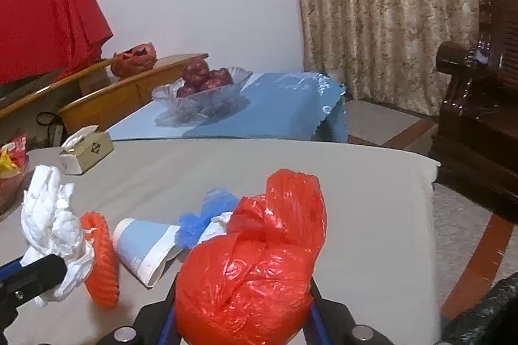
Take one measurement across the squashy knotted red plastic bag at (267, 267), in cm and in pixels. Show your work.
Real size ≈ 4.5 cm
Edge pixels: (191, 251), (311, 277)
Size in pixels = √((311 − 191)² + (277 − 251)²) = 123 px
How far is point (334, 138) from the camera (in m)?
1.052
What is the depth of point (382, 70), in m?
1.857
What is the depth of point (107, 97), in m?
1.214
